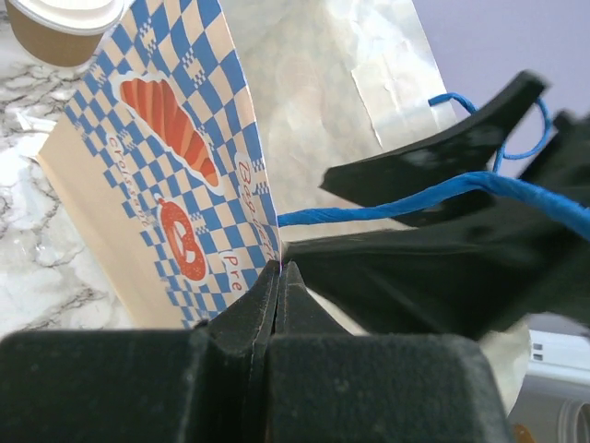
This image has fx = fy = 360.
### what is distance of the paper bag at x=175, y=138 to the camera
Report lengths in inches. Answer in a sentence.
The paper bag at x=175, y=138 sits 6.9 in from the camera.

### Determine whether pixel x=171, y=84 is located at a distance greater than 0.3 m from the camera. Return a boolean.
False

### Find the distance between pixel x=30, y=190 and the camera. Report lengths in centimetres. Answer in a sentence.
The distance from the camera to pixel x=30, y=190 is 31.6 cm.

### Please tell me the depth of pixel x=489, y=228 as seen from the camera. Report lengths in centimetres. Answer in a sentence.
The distance from the camera to pixel x=489, y=228 is 12.1 cm.

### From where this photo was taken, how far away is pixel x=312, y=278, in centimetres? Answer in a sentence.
The distance from the camera to pixel x=312, y=278 is 15.4 cm.

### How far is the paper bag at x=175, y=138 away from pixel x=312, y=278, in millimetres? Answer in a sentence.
Measured in 3D, the distance from the paper bag at x=175, y=138 to pixel x=312, y=278 is 95 mm.

